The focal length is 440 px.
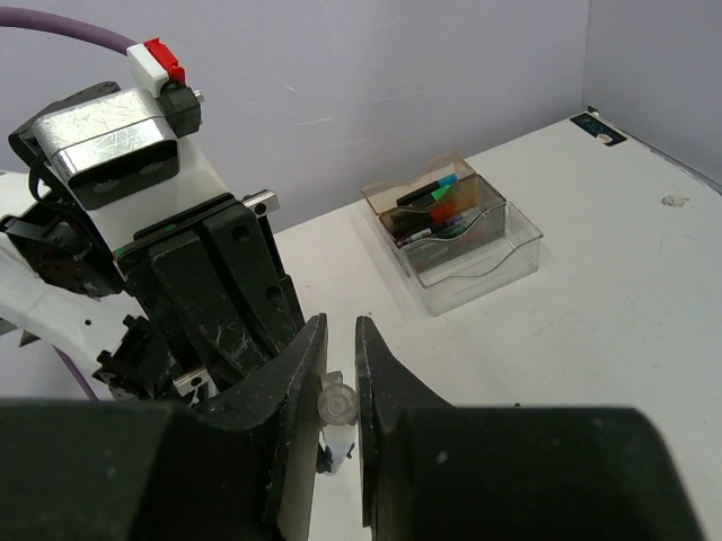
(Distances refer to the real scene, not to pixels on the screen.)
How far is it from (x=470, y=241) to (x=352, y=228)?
20.9cm

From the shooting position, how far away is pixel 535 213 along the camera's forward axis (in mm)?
644

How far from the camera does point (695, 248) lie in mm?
533

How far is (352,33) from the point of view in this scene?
63.8 centimetres

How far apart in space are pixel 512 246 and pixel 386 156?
296 millimetres

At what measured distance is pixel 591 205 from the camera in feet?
2.053

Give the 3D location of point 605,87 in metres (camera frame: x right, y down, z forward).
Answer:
(0.414, -0.323, 0.743)

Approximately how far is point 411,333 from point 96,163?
1.474ft

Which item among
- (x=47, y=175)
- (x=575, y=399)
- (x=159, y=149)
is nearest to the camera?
(x=159, y=149)

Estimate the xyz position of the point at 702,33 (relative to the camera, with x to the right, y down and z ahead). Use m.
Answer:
(0.428, -0.306, 0.550)

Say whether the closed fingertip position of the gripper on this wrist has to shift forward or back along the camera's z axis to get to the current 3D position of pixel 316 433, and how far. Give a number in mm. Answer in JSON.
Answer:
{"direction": "back", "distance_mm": 39}

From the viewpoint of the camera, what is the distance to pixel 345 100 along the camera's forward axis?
702mm

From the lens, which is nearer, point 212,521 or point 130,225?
point 212,521

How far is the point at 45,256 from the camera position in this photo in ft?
0.944

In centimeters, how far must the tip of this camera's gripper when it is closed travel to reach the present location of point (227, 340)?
7.3

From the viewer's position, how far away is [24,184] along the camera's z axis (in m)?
0.314

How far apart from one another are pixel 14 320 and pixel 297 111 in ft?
1.540

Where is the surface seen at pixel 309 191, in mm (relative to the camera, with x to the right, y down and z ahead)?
(-93, -155, 795)

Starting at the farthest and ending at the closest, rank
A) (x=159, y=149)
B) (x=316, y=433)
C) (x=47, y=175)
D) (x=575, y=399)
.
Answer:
1. (x=575, y=399)
2. (x=47, y=175)
3. (x=159, y=149)
4. (x=316, y=433)

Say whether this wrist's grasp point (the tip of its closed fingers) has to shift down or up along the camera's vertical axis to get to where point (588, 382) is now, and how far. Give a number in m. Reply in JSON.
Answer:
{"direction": "down", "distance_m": 0.095}

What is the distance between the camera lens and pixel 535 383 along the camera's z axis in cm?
47.6

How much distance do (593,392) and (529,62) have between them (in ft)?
1.836

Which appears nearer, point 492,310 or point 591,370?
point 591,370

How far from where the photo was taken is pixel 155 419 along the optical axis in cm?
3.4

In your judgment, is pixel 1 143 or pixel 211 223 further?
pixel 1 143

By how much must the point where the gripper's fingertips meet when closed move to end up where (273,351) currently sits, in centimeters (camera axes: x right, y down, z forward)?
(-3.4, 1.8, 5.5)

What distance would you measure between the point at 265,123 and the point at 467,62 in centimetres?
34.0
